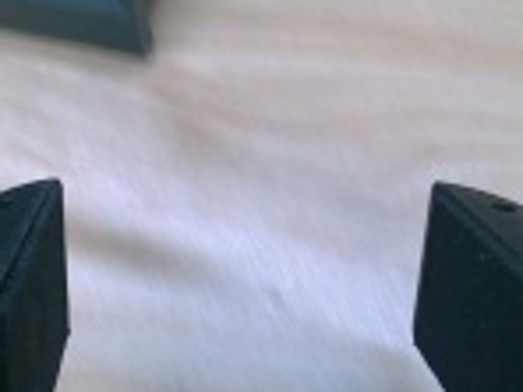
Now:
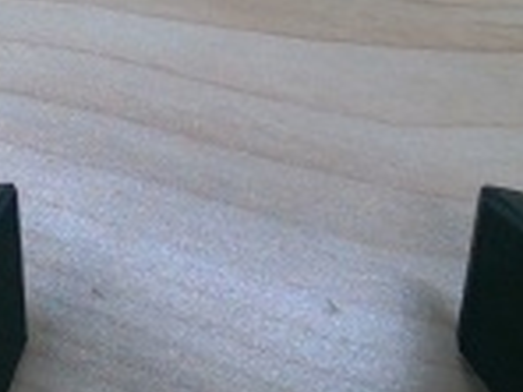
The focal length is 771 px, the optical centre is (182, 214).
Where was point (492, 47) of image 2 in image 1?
out of view
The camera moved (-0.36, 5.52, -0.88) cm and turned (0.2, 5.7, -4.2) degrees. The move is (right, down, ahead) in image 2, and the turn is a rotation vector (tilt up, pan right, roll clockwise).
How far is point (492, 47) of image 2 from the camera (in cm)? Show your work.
Same point in image 1: out of view, so can't triangulate
Estimated depth ≈ 13.4 cm
